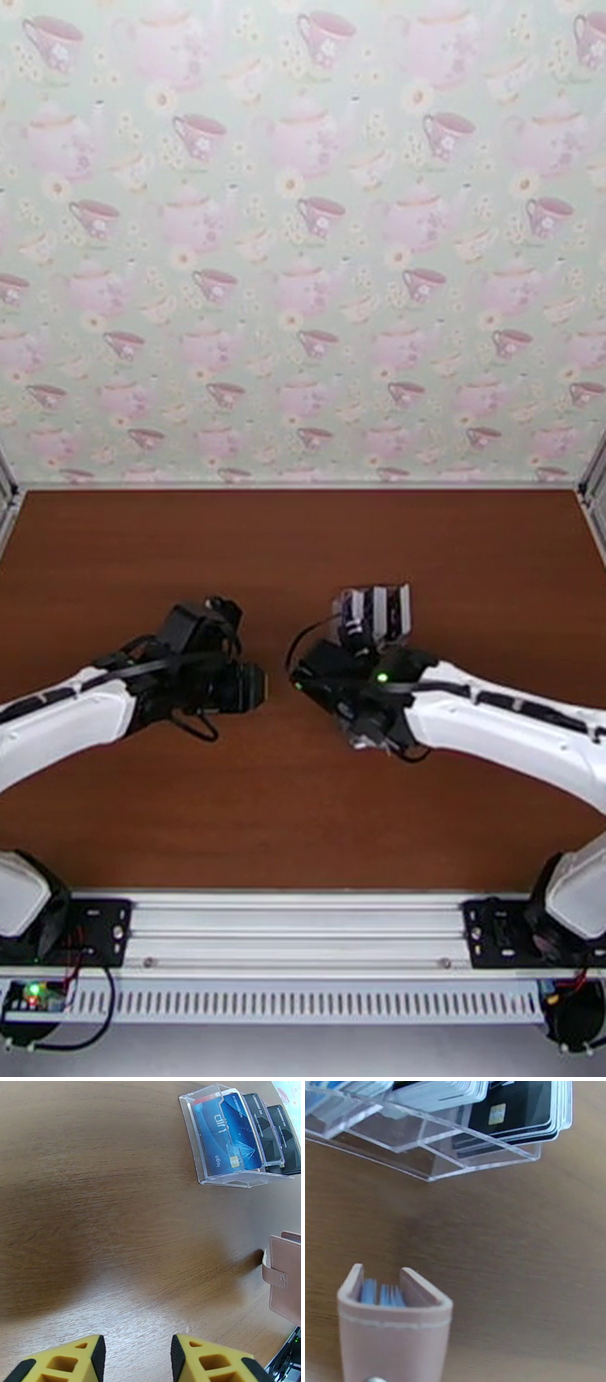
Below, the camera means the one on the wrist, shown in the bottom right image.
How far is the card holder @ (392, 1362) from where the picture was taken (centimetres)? Estimated at 6 centimetres.
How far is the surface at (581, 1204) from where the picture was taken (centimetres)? Estimated at 25 centimetres.
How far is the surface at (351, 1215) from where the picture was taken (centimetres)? Estimated at 17 centimetres.
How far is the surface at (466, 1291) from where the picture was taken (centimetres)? Estimated at 20 centimetres.
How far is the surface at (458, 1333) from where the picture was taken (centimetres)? Estimated at 19 centimetres.
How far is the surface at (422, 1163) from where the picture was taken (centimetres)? Estimated at 19 centimetres.
